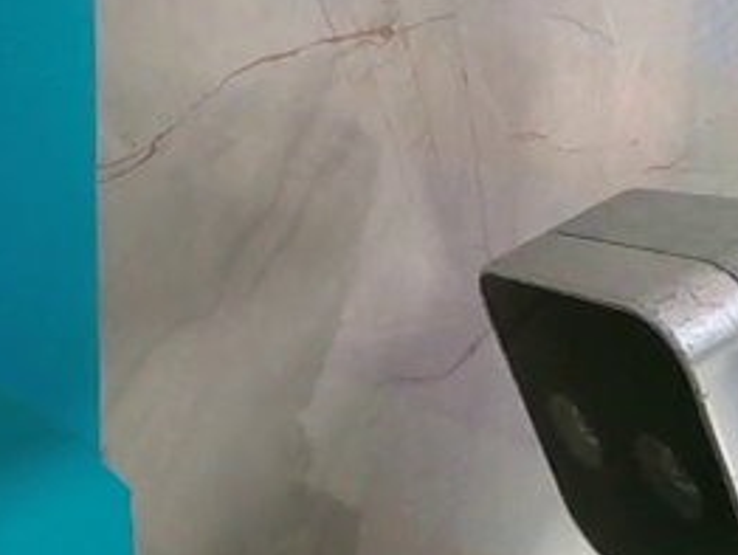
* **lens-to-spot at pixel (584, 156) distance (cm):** 17.4
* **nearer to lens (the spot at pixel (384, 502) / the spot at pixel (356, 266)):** spot at pixel (356, 266)
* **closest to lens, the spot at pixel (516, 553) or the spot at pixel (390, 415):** spot at pixel (390, 415)
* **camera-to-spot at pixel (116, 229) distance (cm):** 9.7
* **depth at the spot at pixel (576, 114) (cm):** 16.8
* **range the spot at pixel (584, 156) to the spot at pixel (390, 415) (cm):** 5.6
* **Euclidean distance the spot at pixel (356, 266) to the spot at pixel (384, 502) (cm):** 3.8
